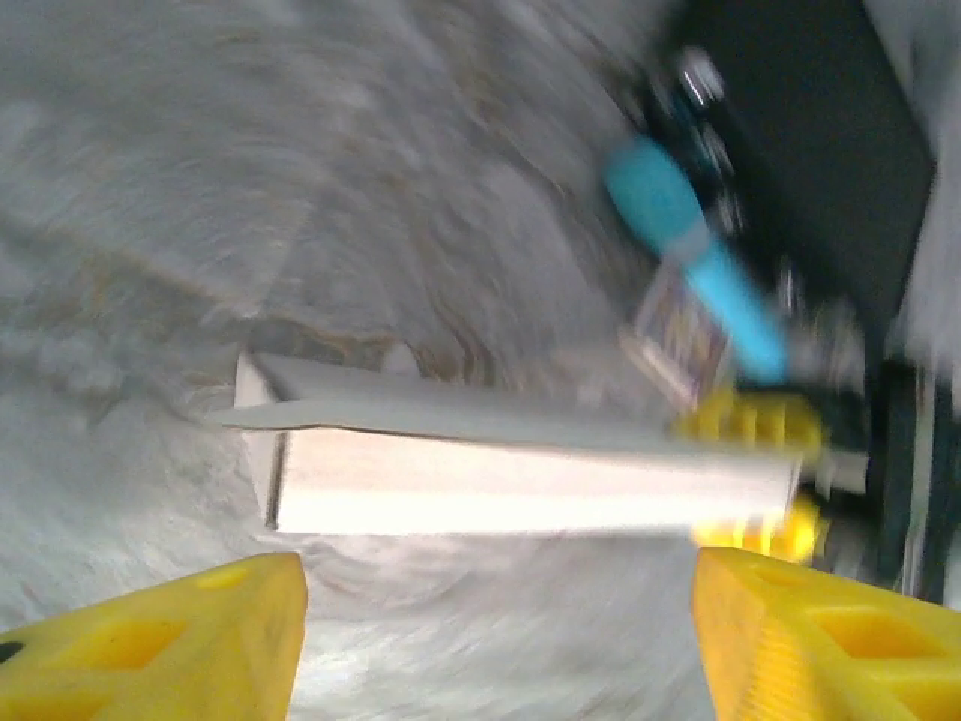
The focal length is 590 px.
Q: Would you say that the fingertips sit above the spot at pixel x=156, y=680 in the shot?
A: Yes.
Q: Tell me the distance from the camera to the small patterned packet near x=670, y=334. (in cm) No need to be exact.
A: 39 centimeters or so.
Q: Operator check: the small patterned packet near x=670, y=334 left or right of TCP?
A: I'd say right.
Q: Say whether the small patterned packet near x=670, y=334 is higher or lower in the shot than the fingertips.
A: In the shot, the small patterned packet near x=670, y=334 appears higher than the fingertips.
